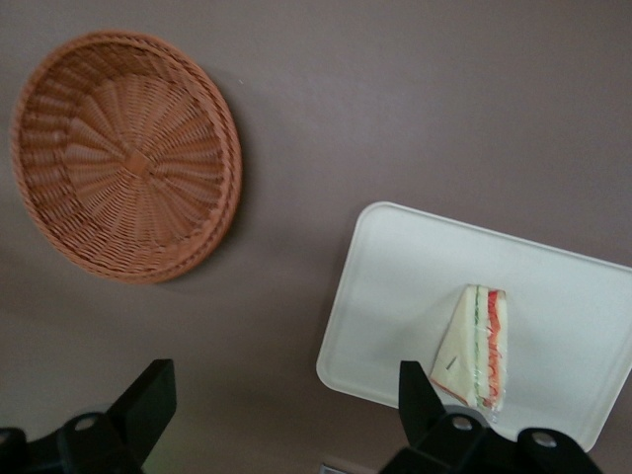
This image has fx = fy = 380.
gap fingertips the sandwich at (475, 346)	13 inches
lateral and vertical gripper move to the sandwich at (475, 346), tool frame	right: 8 inches; down: 4 inches
